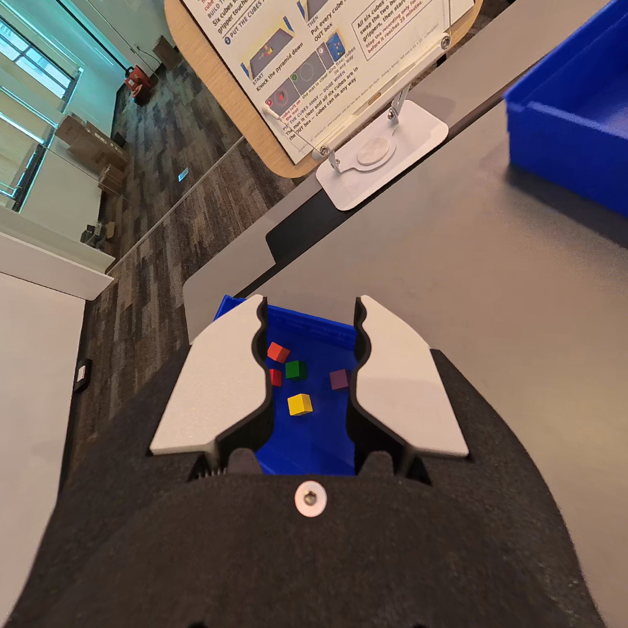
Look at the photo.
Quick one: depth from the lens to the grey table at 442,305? It's 35.9cm away.
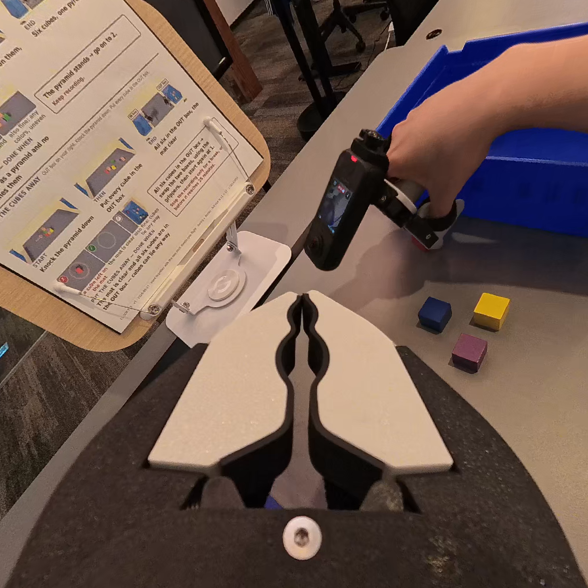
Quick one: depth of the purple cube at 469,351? It's 29.9cm away.
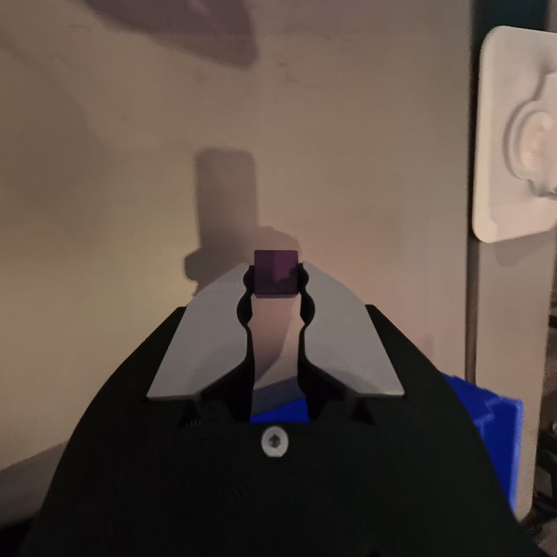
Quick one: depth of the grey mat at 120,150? It's 16.9cm away.
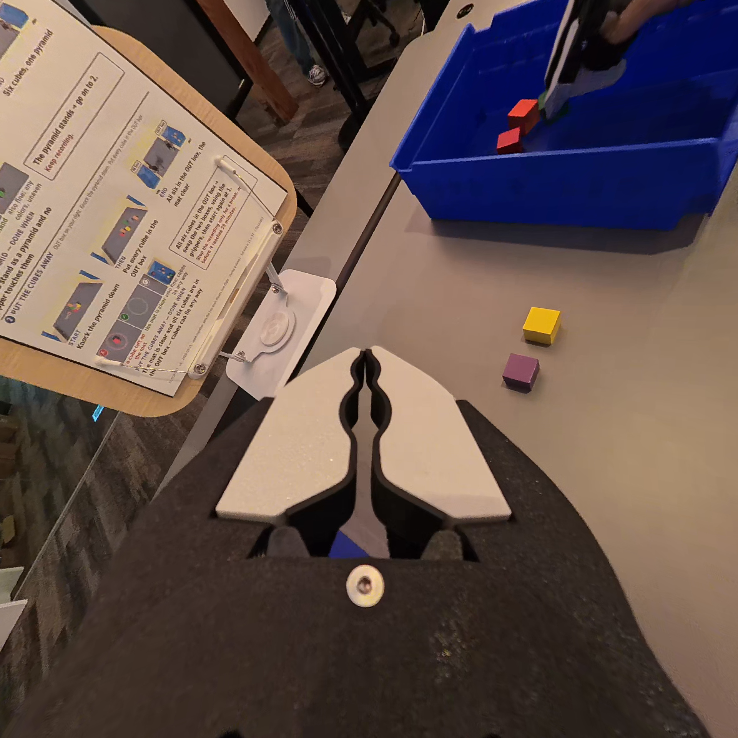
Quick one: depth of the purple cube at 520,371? It's 28.7cm away.
